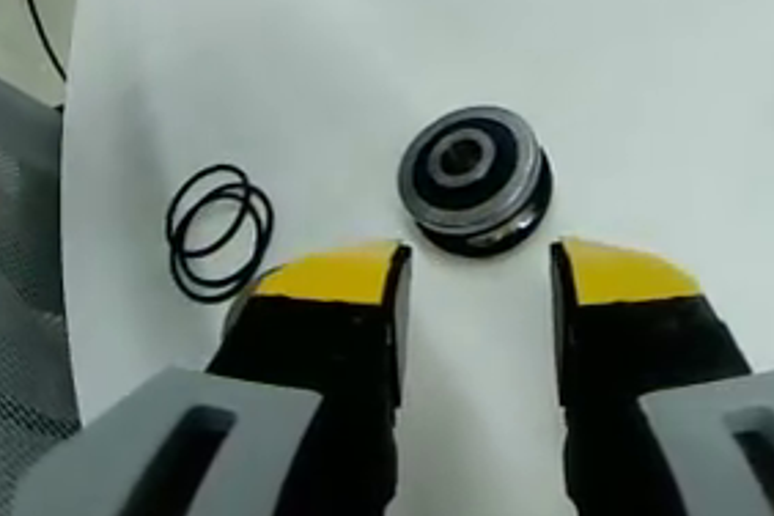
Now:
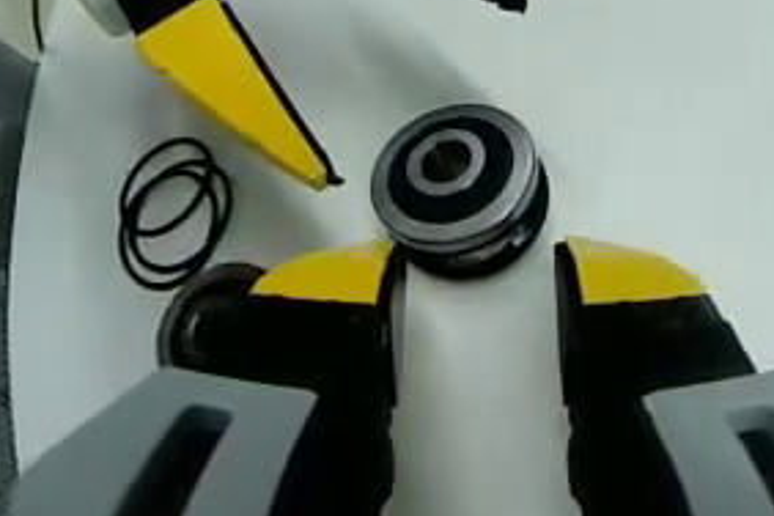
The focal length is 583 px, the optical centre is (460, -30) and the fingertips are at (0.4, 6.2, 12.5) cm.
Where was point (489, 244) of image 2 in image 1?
[502, 225]
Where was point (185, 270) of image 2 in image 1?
[235, 282]
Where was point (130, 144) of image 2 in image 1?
[170, 172]
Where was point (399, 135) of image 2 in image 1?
[420, 136]
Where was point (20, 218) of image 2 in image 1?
[66, 247]
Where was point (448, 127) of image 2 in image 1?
[463, 127]
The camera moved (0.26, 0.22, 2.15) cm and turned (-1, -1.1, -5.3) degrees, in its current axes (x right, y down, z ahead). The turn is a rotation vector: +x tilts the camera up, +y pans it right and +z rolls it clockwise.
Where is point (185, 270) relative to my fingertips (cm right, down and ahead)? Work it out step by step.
Same point in image 1: (235, 282)
Lens distortion: too large to triangulate
Estimated depth ≈ 14.4 cm
Right of the camera ≈ -8.3 cm
Down from the camera ≈ 9.0 cm
From the fingertips = (right, down, depth) - fingertips = (-8.3, 9.0, 14.4) - (0.4, 6.2, 12.5) = (-8.7, 2.8, 1.9) cm
If I closed now, would that point be between the fingertips? no
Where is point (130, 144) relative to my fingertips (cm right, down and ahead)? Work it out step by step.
Same point in image 1: (170, 172)
Lens distortion: too large to triangulate
Estimated depth ≈ 20.0 cm
Right of the camera ≈ -13.3 cm
Down from the camera ≈ 7.0 cm
From the fingertips = (right, down, depth) - fingertips = (-13.3, 7.0, 20.0) - (0.4, 6.2, 12.5) = (-13.7, 0.8, 7.5) cm
If I closed now, would that point be between the fingertips? no
